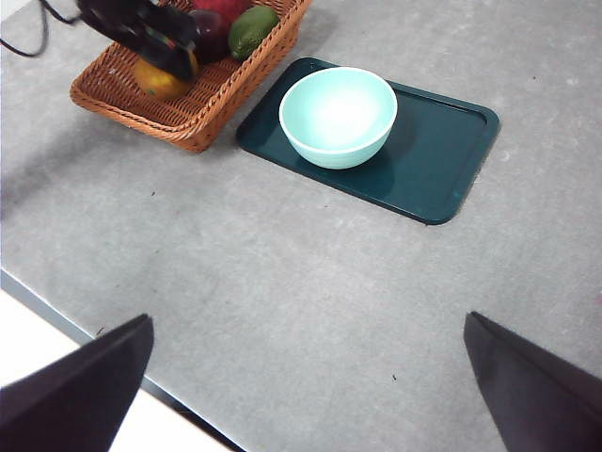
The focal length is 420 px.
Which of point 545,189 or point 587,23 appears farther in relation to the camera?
point 587,23

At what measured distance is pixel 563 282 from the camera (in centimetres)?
37.4

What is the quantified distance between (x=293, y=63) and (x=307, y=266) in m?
0.29

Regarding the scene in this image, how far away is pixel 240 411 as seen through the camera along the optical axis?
0.35 metres

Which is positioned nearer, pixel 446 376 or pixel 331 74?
pixel 446 376

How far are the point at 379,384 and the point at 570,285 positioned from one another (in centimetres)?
18.8

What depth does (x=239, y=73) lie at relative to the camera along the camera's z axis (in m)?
0.48

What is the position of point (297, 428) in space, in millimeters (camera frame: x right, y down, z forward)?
(-9, 163, 340)

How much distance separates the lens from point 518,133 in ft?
1.52

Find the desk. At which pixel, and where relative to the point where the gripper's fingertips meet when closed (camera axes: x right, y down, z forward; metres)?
(282, 282), offset (-0.026, 0.026, 0.282)

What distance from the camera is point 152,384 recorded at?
377mm

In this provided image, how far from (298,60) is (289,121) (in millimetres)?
158

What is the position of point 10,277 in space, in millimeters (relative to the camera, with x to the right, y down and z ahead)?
(-316, 56, 452)

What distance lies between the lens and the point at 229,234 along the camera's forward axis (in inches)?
17.37

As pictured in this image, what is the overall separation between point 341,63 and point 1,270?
46.6 cm

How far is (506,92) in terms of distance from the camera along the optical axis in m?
0.49

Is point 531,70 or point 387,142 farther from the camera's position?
point 531,70

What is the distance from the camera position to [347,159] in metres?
0.42
